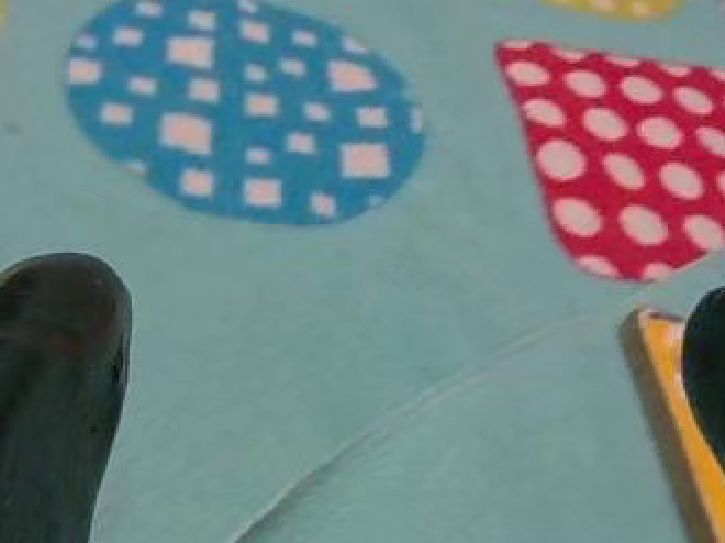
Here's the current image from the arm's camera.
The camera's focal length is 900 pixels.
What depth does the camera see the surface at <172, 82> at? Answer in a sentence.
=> From the viewpoint of this photo, the surface at <172, 82> is 31.8 cm away.
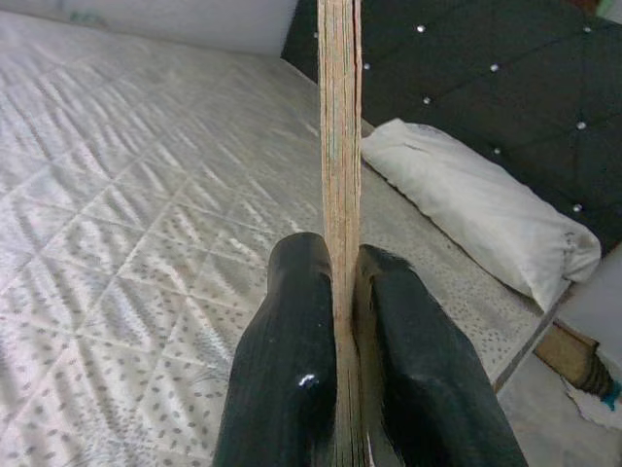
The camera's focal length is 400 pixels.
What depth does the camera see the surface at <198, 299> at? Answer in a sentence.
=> From the viewpoint of this photo, the surface at <198, 299> is 53.7 cm away.
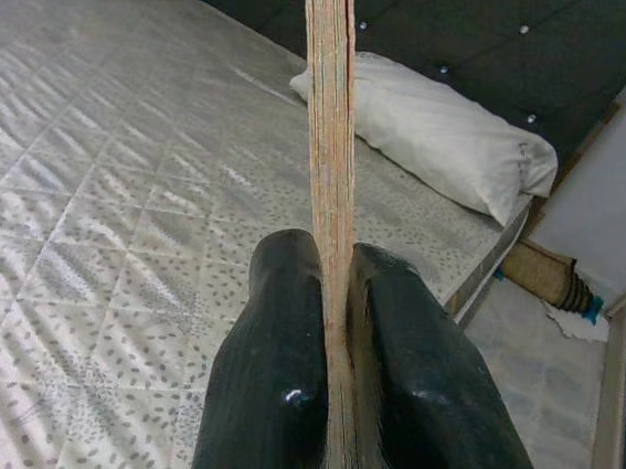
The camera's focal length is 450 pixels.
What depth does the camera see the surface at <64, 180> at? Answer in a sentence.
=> From the viewpoint of this photo, the surface at <64, 180> is 64.8 cm away.
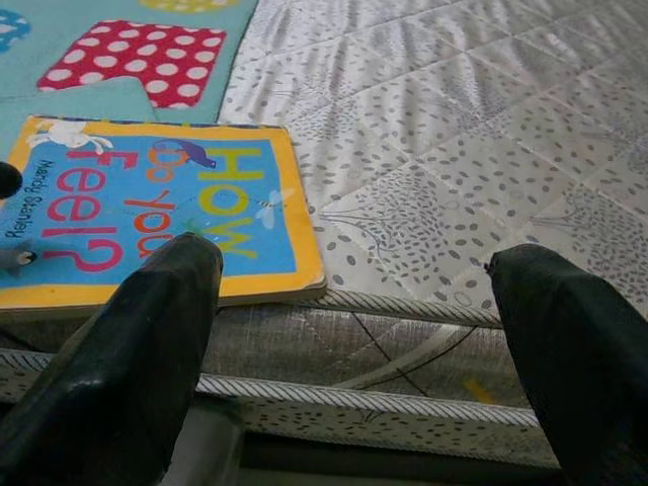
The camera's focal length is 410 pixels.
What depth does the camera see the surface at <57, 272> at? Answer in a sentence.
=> From the viewpoint of this photo, the surface at <57, 272> is 22.4 cm away.
